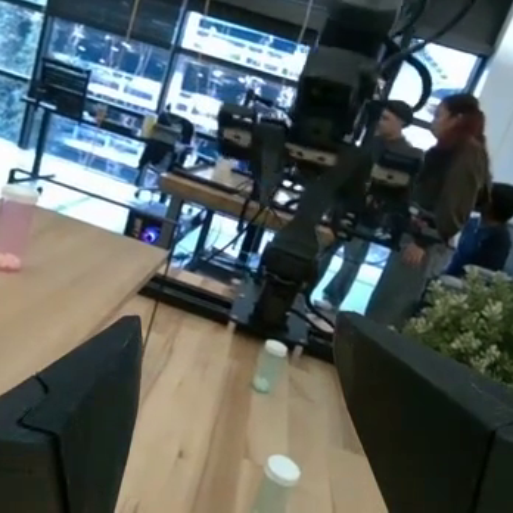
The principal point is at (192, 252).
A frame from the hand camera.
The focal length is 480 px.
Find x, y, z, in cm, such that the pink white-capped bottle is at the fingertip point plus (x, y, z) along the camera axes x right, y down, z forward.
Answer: (-13.3, -5.9, 22.7)
